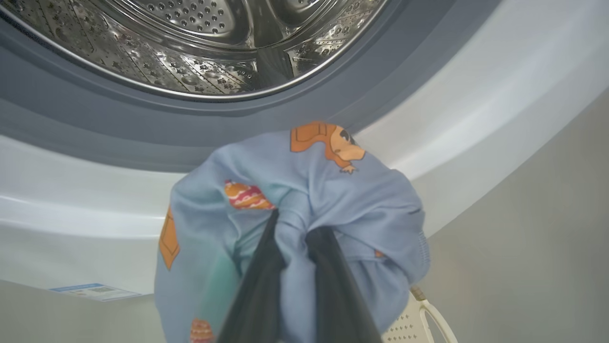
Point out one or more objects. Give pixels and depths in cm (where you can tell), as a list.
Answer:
- perforated steel drum (190, 43)
- grey rubber gasket (143, 128): 15.7 cm
- blue label sticker (95, 291)

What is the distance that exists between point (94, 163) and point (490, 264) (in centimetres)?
56.5

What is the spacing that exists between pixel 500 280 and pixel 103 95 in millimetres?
592

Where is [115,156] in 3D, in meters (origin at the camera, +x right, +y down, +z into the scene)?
(-0.112, -0.007, 0.137)

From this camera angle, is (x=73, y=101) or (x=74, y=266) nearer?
(x=73, y=101)

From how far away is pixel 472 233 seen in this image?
44.6 cm

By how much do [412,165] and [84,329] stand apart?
1.704 ft

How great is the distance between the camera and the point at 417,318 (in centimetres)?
27.8

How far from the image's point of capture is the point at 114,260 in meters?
0.20

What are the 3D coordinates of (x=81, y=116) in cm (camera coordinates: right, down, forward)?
(-13.2, -3.1, 13.3)

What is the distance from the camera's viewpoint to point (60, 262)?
7.25 inches

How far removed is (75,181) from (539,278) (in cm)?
64.4

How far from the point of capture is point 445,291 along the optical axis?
0.39 m

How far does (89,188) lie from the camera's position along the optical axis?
14.2 centimetres

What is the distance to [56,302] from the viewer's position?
0.36 meters

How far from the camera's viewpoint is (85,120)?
13.4 centimetres

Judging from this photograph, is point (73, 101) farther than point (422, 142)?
No

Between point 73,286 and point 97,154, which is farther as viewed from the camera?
point 73,286
